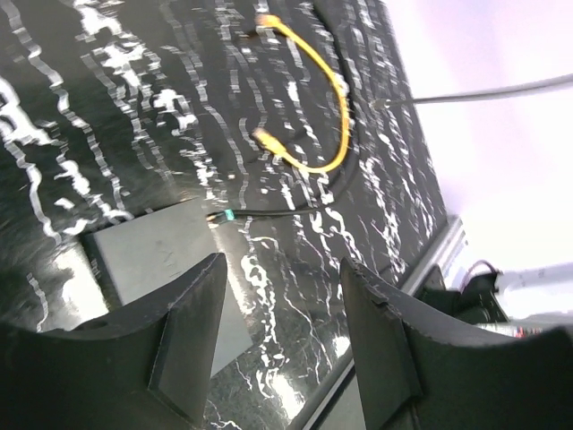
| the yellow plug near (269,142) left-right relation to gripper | Left. |
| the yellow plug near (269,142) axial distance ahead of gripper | 26.5 centimetres. |
